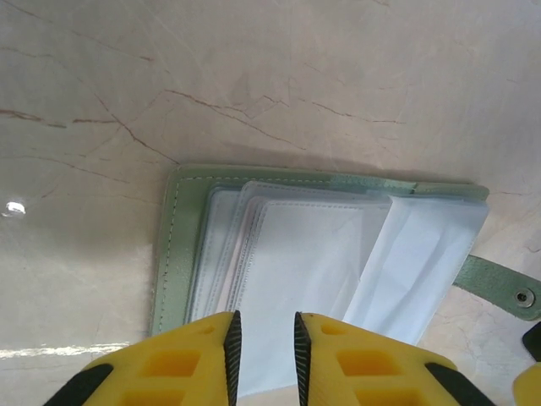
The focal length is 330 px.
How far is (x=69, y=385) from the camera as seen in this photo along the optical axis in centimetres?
5.6

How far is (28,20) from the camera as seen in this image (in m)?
0.069

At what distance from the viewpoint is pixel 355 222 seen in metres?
0.127

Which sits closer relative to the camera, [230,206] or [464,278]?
[230,206]

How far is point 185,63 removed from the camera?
0.282 ft

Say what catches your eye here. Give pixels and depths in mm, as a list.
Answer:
- pale sleeve (312, 254): 124 mm

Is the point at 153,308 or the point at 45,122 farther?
the point at 153,308

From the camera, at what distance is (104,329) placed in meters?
0.112

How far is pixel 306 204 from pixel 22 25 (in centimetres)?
8.7

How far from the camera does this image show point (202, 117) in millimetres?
94

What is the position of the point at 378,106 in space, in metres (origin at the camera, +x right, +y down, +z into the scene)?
(0.040, -0.035, 0.119)

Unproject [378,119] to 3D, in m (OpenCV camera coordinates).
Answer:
(0.041, -0.031, 0.122)

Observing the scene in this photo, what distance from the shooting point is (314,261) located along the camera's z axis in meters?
0.127

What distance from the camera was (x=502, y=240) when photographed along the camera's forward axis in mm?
210

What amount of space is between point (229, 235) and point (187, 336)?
42mm

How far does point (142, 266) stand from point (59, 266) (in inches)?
0.92

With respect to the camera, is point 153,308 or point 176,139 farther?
point 153,308

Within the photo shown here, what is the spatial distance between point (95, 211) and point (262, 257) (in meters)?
0.054
